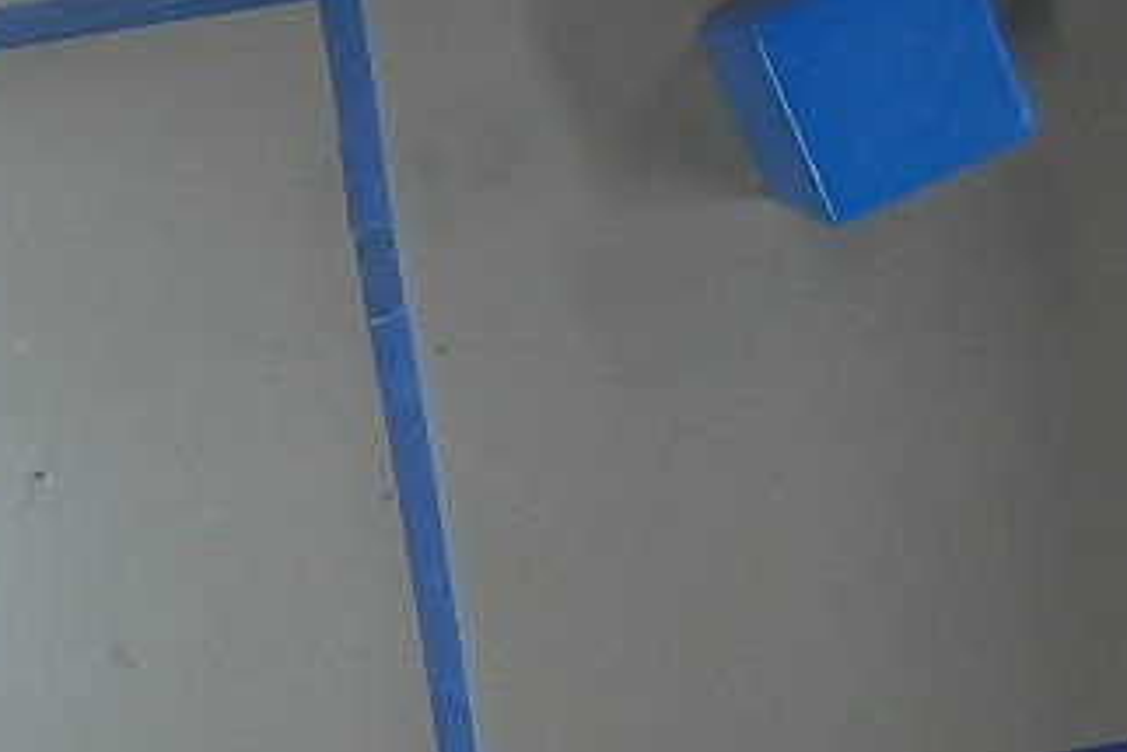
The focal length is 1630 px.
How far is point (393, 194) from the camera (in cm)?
39.8
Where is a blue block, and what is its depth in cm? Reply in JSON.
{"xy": [869, 71], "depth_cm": 34.7}
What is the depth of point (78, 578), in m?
0.416
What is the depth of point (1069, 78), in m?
0.401
